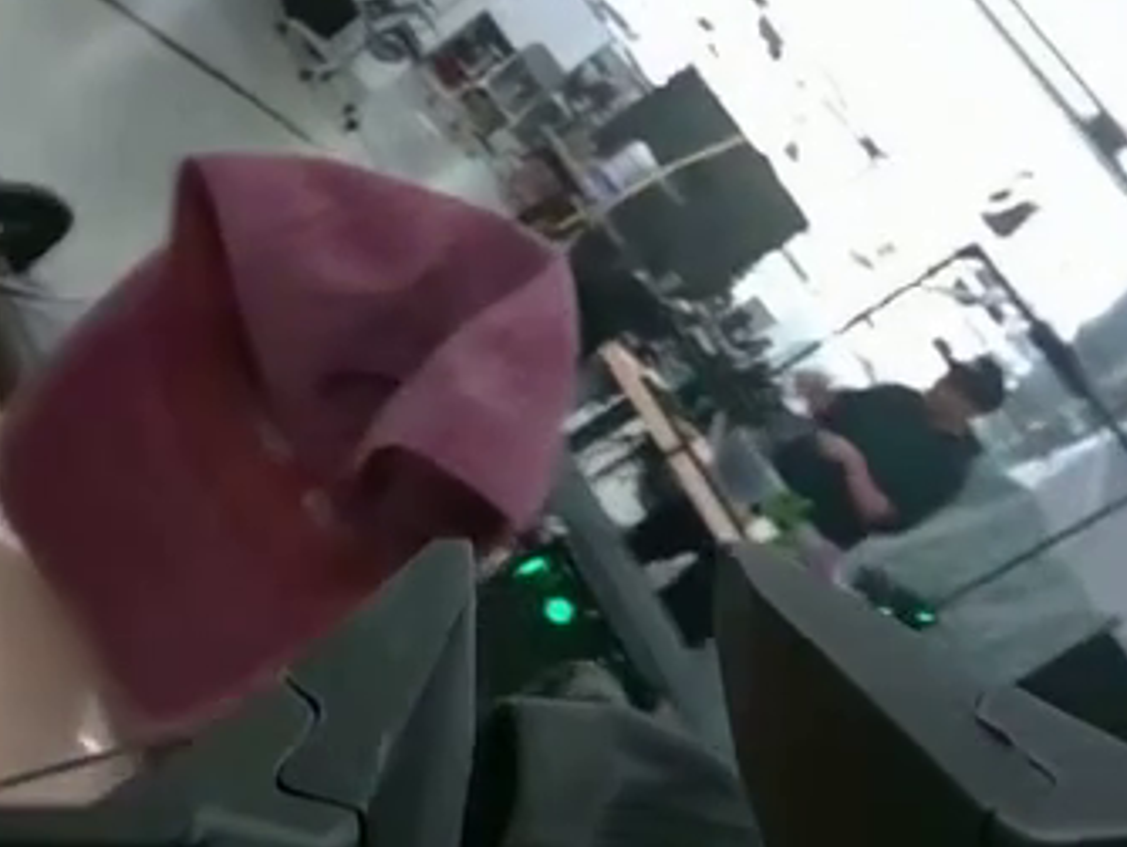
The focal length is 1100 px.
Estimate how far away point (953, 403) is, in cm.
325.8
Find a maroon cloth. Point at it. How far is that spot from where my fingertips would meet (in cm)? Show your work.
Where the fingertips would meet: at (599, 575), depth ≈ 10.9 cm
Maroon cloth: at (291, 413), depth ≈ 42.6 cm
Forward = object depth - fingertip depth = 42.6 - 10.9 = 31.7 cm
Right of the fingertips ≈ -8.9 cm
Down from the fingertips ≈ -0.9 cm
Straight-line distance = √(forward² + right² + down²) = √(31.7² + (-8.9)² + (-0.9)²) = 32.9 cm
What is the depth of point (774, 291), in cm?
371.8
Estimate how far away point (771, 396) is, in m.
3.307
